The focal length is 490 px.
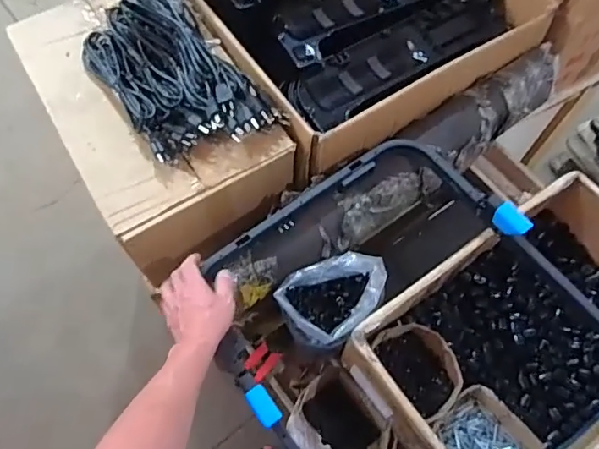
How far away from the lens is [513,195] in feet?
3.706

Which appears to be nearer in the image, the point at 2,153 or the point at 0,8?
the point at 2,153

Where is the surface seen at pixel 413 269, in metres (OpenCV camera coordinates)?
(0.222, 0.090, 0.968)

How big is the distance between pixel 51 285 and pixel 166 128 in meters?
1.158

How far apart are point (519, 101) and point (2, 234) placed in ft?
5.617

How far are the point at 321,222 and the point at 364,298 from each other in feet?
0.482

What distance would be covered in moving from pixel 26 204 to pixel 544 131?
176.6cm

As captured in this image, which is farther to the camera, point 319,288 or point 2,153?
point 2,153

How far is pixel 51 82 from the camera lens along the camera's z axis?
3.004 ft

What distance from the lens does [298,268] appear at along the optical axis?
84.5cm

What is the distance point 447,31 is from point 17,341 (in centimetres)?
163.8

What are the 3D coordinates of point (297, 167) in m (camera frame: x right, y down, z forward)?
(-0.005, -0.103, 0.908)

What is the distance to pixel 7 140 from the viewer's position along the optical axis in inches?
71.91

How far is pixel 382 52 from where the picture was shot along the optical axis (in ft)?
3.282

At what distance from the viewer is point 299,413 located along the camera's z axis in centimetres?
82.7

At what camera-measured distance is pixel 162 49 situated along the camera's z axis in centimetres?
87.4

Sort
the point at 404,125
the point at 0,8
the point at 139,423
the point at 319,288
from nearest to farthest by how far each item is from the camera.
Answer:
the point at 139,423 < the point at 319,288 < the point at 404,125 < the point at 0,8

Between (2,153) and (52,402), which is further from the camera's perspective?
(2,153)

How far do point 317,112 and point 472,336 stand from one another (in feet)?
1.664

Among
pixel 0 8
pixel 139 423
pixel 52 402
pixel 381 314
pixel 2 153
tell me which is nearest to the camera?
pixel 139 423

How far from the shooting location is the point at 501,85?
989 millimetres

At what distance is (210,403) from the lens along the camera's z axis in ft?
4.781

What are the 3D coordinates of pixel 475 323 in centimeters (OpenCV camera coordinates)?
(32.9, 18.8, 92.6)
